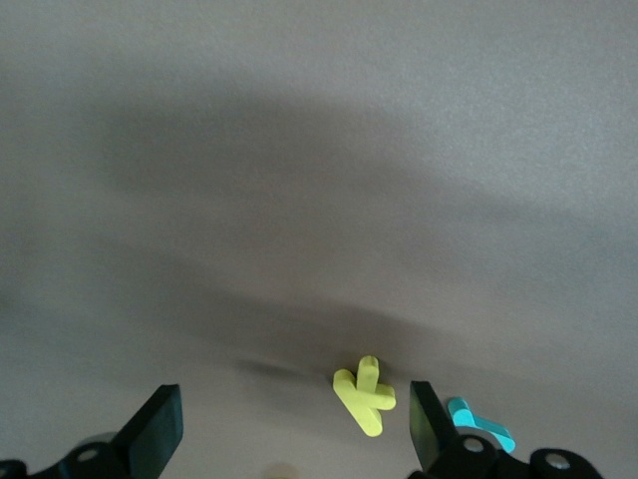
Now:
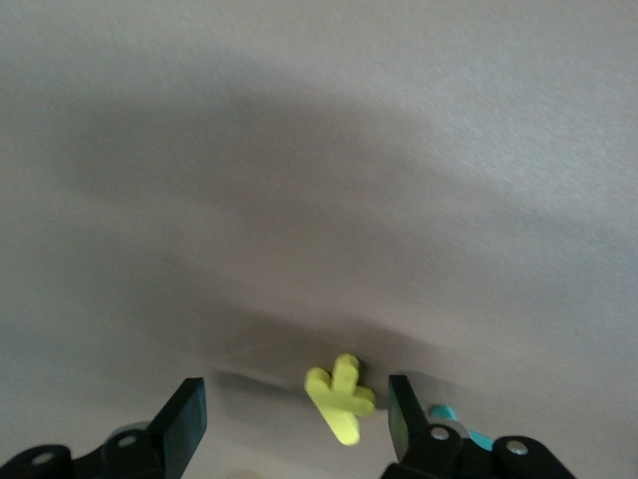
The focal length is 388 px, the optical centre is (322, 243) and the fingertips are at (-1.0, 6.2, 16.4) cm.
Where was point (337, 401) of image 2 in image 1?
[361, 397]
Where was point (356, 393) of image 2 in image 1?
[378, 390]
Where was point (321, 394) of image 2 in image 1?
[347, 392]
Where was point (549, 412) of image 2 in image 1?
[555, 399]
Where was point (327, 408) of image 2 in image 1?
[352, 404]
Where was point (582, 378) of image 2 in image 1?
[584, 368]
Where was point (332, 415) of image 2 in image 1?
[357, 410]
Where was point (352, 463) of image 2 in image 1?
[377, 452]
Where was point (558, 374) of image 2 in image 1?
[562, 365]
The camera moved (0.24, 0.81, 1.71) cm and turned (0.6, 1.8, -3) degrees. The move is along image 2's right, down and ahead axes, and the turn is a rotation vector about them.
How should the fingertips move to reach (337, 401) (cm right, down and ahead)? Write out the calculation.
In image 1: (361, 397)
Lens distortion: small
Without the rotation = (361, 397) rotated by (-0.6, -1.8, 3) degrees = (341, 403)
Shift in x = 341 - 337 = 4 px, too small to triangulate
Estimated depth ≈ 14.8 cm
Right of the camera = (x - centre x) * depth / focal length = (337 - 322) * 14.8 / 388 = 0.6 cm
Down from the camera = (y - centre y) * depth / focal length = (401 - 243) * 14.8 / 388 = 6.0 cm
From the fingertips = (right, down, depth) - fingertips = (0.6, 6.0, 14.8) - (-1.0, 6.2, 16.4) = (1.6, -0.2, -1.6) cm
Between the fingers? yes
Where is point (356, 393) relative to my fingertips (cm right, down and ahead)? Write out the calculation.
In image 1: (378, 390)
Lens distortion: small
Without the rotation = (378, 390) rotated by (-0.6, -1.8, 3) degrees = (358, 397)
Shift in y = 397 - 393 = 4 px, too small to triangulate
Estimated depth ≈ 14.9 cm
Right of the camera = (x - centre x) * depth / focal length = (356 - 322) * 14.9 / 388 = 1.3 cm
Down from the camera = (y - centre y) * depth / focal length = (393 - 243) * 14.9 / 388 = 5.8 cm
From the fingertips = (right, down, depth) - fingertips = (1.3, 5.8, 14.9) - (-1.0, 6.2, 16.4) = (2.3, -0.4, -1.5) cm
Between the fingers? maybe
